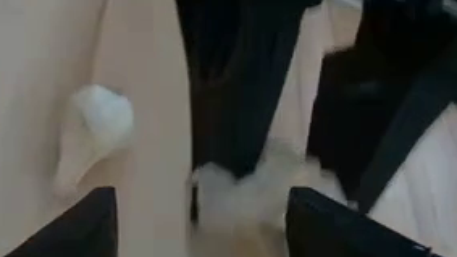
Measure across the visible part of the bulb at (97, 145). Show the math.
True size ≈ 3.1 cm
Edge pixels: (62, 136), (117, 150)
Apparent size = sqrt((117 - 62)^2 + (150 - 136)^2) = 57 px
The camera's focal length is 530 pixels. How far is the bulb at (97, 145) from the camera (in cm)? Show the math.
Distance = focal length * true size / apparent size = 530 * 3.1 / 57 = 28.8 cm
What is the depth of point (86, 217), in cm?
9.0
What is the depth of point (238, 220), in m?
0.128
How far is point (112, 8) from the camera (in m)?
0.389
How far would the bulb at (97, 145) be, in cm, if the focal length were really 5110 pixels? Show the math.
Distance = focal length * true size / apparent size = 5110 * 3.1 / 57 = 277.9 cm
